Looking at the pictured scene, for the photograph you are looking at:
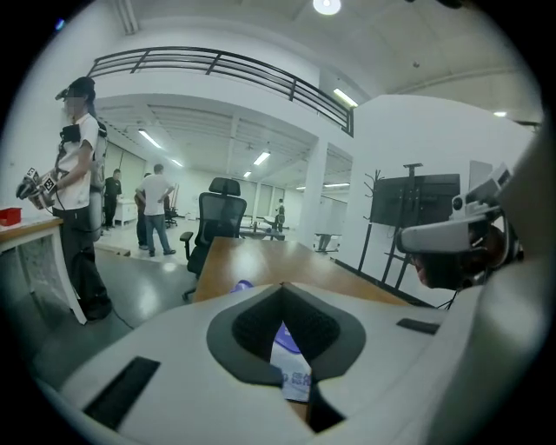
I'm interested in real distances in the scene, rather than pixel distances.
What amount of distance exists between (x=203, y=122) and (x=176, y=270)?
296.6 cm

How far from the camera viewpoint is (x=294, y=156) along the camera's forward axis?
3.657 metres

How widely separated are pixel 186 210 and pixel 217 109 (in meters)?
5.128

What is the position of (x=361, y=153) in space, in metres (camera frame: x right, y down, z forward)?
(1.725, -1.441, 2.325)

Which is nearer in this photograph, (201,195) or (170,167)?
(201,195)

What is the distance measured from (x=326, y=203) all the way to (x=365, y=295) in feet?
9.234

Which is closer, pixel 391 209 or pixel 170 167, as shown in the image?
pixel 391 209

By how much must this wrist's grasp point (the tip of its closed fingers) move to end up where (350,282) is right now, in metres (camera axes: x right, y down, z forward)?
(0.263, 0.179, 0.334)

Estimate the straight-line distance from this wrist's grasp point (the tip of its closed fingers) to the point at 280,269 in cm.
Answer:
40.6

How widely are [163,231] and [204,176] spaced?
14.037 ft

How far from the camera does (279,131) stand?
2.510 meters

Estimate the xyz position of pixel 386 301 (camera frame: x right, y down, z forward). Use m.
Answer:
(0.344, 0.258, 0.318)

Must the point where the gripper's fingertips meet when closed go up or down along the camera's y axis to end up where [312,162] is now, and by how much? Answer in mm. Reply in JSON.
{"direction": "up", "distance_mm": 1137}

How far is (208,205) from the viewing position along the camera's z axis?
4.292ft

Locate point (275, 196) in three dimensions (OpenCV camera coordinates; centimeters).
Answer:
(-17.8, -109.7, 572.0)

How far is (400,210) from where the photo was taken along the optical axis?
1.306 metres

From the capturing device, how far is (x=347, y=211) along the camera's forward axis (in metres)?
2.608

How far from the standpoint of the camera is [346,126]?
8.495 ft

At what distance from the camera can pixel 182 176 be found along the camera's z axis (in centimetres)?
504.9

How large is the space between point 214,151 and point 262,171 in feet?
6.909

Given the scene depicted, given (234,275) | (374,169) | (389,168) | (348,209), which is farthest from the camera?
(348,209)

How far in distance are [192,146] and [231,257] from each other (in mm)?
4554

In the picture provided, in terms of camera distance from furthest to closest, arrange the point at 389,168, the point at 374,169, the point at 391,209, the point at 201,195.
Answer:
the point at 374,169 → the point at 389,168 → the point at 391,209 → the point at 201,195

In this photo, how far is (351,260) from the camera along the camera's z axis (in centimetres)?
236.6

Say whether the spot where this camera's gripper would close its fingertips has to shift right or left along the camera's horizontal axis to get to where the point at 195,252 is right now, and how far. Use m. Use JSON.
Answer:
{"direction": "left", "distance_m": 0.794}

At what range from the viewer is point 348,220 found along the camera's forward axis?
256.0 centimetres

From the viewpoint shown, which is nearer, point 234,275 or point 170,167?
point 234,275
